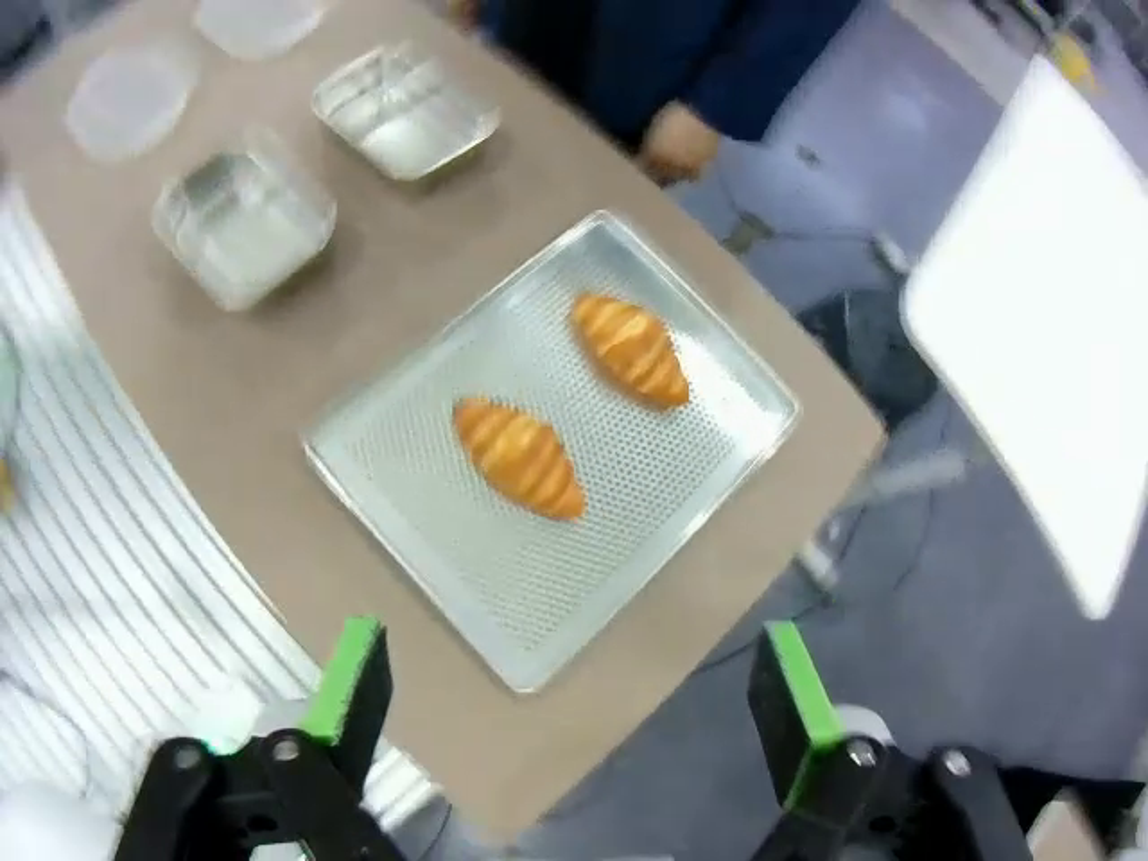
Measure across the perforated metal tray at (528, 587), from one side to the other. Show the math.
Real size ~ 30.5 cm
Edge pixels: (451, 326), (669, 559)
Size in pixels = sqrt((669 - 451)**2 + (559 - 326)**2) = 319 px
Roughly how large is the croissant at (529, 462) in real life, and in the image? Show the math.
Real size ~ 12.9 cm
Edge pixels: (454, 421), (582, 491)
Size in pixels = sqrt((582 - 454)**2 + (491 - 421)**2) = 146 px
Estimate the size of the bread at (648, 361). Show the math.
Real size ~ 14.6 cm
Edge pixels: (582, 295), (688, 401)
Size in pixels = sqrt((688 - 582)**2 + (401 - 295)**2) = 150 px
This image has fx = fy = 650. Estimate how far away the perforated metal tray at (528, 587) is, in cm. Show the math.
Depth = focal length * real size / size in pixels = 650 * 30.5 / 319 = 62.1 cm
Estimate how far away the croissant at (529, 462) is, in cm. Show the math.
Depth = focal length * real size / size in pixels = 650 * 12.9 / 146 = 57.4 cm
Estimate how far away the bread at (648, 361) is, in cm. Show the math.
Depth = focal length * real size / size in pixels = 650 * 14.6 / 150 = 63.3 cm
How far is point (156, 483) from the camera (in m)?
0.64
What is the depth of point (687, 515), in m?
0.62
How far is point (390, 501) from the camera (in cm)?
56.4
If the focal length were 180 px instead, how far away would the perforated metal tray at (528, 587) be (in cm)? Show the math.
Depth = focal length * real size / size in pixels = 180 * 30.5 / 319 = 17.2 cm
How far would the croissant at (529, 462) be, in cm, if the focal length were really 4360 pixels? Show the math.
Depth = focal length * real size / size in pixels = 4360 * 12.9 / 146 = 385.2 cm
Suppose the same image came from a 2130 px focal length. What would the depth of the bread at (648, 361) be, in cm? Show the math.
Depth = focal length * real size / size in pixels = 2130 * 14.6 / 150 = 207.3 cm
